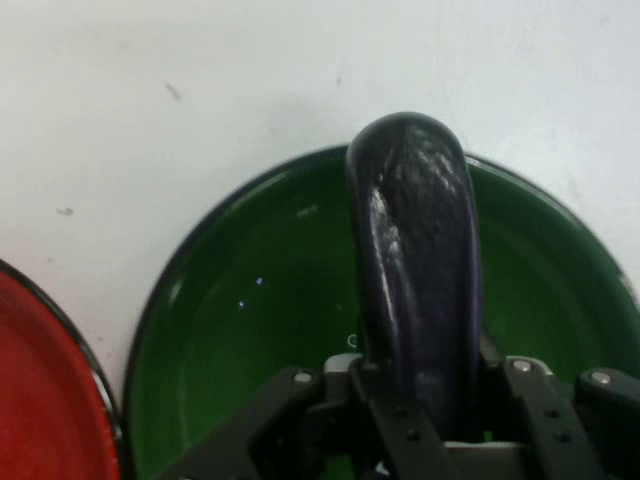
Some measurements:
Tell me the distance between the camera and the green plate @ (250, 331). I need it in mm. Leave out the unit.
281
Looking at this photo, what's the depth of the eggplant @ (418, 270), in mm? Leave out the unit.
155
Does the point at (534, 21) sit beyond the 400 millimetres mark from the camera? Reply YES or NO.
NO
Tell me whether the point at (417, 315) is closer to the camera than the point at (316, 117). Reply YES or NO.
YES
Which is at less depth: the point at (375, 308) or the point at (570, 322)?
point at (375, 308)
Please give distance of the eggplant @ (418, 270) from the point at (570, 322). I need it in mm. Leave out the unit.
153
